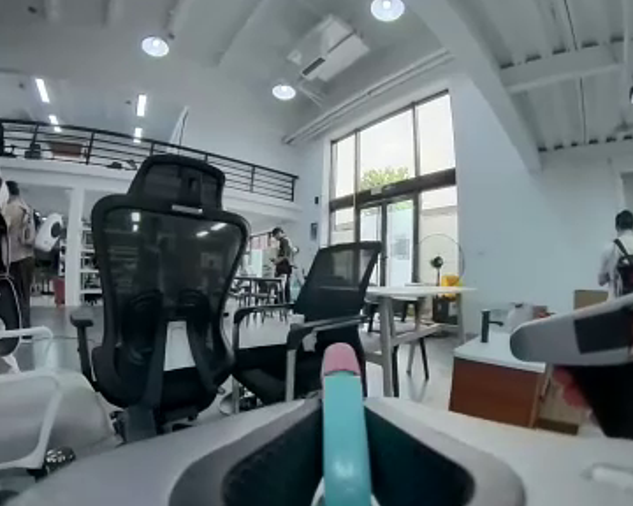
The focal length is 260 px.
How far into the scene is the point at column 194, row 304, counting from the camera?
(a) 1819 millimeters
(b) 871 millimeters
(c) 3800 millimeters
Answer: b
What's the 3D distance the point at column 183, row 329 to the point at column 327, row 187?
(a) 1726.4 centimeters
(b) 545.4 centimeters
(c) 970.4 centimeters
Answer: b
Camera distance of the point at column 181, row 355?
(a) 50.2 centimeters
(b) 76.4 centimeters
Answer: b
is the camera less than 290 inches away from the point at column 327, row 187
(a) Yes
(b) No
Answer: a
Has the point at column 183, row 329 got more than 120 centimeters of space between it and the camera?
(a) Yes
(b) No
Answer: b
